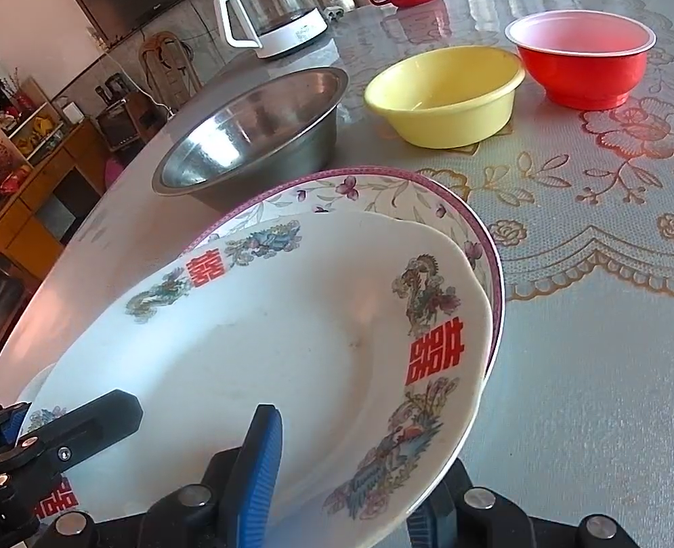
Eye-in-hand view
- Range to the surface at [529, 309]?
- approx. 16.6 cm
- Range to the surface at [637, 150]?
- approx. 20.0 cm
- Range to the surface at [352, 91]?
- approx. 40.0 cm
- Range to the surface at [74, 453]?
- approx. 11.7 cm
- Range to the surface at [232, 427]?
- approx. 15.2 cm
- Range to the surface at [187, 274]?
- approx. 20.4 cm
